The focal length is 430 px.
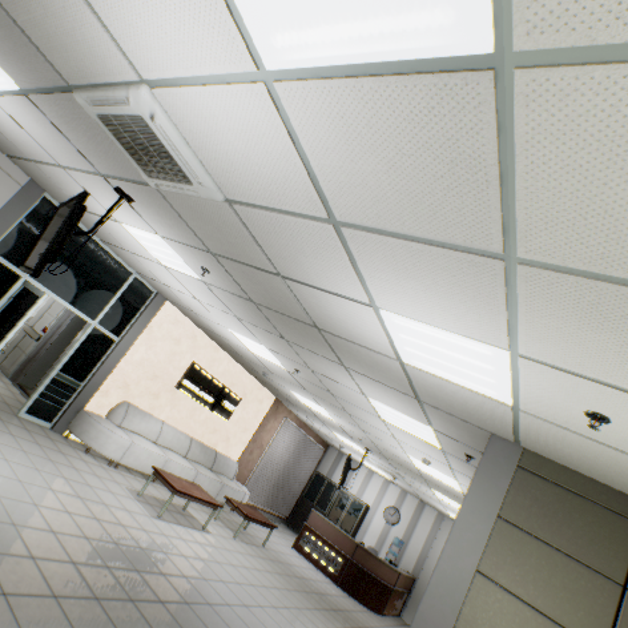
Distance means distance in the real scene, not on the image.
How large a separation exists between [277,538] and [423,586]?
5.10 meters

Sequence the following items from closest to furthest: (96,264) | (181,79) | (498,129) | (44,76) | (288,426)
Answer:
(498,129) → (181,79) → (44,76) → (96,264) → (288,426)

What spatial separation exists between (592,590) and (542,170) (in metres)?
3.73

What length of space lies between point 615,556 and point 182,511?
24.1ft

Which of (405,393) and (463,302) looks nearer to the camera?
(463,302)

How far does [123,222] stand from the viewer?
5.50 m

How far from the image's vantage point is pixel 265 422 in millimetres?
13529

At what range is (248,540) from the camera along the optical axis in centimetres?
1017

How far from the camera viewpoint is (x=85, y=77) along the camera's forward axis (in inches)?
104

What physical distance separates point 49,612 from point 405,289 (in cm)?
376

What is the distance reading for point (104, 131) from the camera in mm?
3091

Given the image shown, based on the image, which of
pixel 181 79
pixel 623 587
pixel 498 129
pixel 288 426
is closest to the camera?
pixel 498 129

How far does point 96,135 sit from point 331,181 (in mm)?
2405

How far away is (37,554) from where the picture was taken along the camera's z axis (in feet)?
13.1

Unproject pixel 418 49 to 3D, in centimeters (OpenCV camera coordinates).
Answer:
(34, -88, 139)

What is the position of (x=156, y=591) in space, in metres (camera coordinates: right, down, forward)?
(-1.82, 3.14, 4.96)

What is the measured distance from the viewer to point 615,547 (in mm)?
3870

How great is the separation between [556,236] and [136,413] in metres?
9.08

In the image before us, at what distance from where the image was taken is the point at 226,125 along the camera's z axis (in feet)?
7.57

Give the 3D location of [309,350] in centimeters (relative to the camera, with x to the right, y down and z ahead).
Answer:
(-9, 48, 587)

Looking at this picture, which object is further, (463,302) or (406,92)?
(463,302)

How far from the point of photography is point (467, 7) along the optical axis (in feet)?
3.96

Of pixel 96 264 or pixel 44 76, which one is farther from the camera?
pixel 96 264
